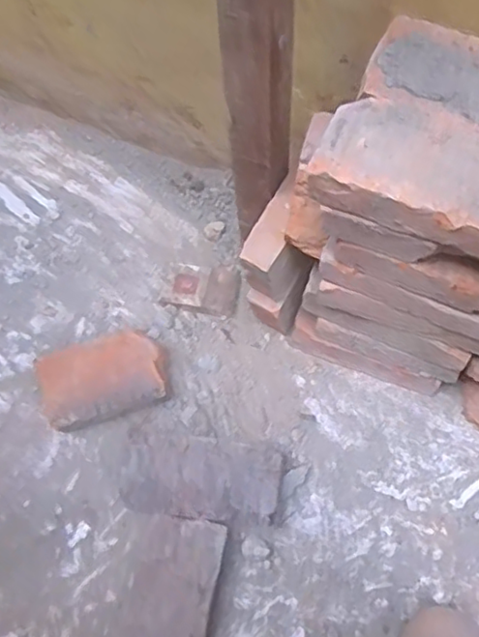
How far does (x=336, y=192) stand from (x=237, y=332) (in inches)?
13.73

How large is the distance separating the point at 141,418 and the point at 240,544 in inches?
7.59

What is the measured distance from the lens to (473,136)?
19.45 inches

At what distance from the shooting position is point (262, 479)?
0.690 meters

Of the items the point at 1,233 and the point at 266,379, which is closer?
the point at 266,379

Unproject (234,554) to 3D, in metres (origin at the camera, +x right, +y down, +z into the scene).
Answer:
(-0.004, 0.250, 0.695)

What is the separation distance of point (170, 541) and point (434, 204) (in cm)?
44.0

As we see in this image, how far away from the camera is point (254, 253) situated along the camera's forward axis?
662 millimetres

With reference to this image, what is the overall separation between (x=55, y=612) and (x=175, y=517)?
16.4 cm

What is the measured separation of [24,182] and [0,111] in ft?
0.444

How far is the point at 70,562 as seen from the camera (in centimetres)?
73.3

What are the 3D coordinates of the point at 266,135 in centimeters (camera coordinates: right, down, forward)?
(2.5, -16.8, 59.3)

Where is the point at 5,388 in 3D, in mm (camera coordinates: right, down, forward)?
(-288, 86, 825)

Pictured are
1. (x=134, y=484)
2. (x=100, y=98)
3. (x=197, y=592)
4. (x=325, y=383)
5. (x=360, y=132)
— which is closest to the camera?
(x=360, y=132)

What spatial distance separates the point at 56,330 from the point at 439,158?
55.5 cm

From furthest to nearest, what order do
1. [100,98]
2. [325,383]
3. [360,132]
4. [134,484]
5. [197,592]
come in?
[100,98]
[325,383]
[134,484]
[197,592]
[360,132]

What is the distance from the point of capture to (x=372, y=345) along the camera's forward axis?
2.371 ft

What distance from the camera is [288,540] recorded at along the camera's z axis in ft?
2.316

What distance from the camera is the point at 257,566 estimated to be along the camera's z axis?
2.274 feet

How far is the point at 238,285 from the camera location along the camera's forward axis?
84.1 cm

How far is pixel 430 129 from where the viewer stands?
50.2cm

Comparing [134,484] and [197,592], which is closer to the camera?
[197,592]

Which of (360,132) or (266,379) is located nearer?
(360,132)
